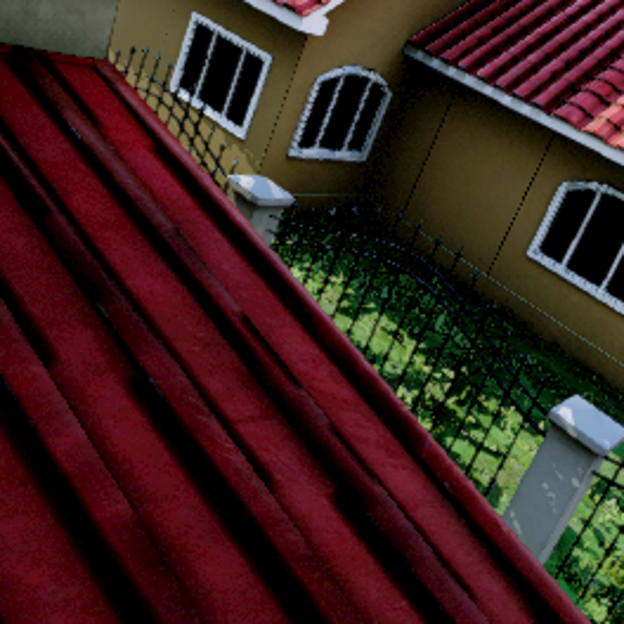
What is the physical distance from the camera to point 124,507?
4.03 feet

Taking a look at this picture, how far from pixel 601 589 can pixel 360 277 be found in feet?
19.1

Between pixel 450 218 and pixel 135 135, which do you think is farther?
pixel 450 218

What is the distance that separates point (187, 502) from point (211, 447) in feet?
0.36

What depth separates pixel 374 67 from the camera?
12345 millimetres

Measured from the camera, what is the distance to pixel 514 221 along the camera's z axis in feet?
40.0

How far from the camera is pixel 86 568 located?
1.16m

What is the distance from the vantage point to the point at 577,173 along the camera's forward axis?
11.3 m

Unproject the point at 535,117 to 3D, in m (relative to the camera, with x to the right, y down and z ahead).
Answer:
(3.51, -3.07, 11.16)

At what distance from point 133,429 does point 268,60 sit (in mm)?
10890

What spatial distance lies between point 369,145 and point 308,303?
12024 mm

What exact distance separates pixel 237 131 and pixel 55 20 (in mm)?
10172

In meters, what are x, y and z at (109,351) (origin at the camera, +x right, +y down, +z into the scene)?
(-0.36, 0.06, 1.48)

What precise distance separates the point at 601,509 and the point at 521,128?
6.27m

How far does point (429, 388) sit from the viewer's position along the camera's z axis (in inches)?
369

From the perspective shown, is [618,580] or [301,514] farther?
[618,580]

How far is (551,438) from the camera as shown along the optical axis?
4.93 meters

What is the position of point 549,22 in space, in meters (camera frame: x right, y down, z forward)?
(4.15, -5.07, 12.24)

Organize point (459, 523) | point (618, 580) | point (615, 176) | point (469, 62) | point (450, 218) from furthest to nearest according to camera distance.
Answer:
point (450, 218) > point (469, 62) > point (615, 176) > point (618, 580) > point (459, 523)

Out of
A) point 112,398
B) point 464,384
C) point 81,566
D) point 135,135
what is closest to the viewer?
point 81,566

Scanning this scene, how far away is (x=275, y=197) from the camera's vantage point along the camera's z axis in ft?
21.5

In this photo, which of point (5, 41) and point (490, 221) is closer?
point (5, 41)

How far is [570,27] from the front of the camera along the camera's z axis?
1208 cm
